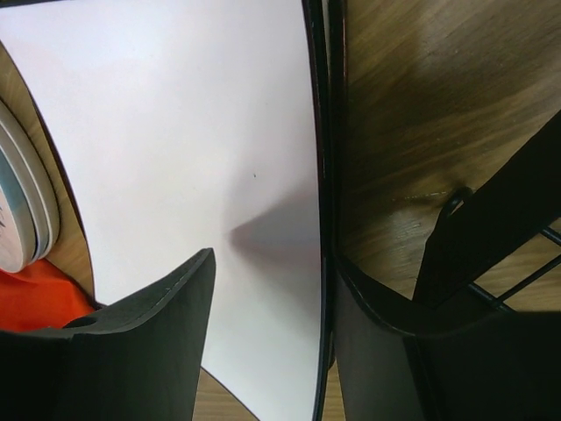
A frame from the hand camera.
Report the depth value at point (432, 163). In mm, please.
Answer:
140mm
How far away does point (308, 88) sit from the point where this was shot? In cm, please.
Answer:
13.7cm
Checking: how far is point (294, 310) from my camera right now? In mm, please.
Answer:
191mm
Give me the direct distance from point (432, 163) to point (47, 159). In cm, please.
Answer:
29.3cm
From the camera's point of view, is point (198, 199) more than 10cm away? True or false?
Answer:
true
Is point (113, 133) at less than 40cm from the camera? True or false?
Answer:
true
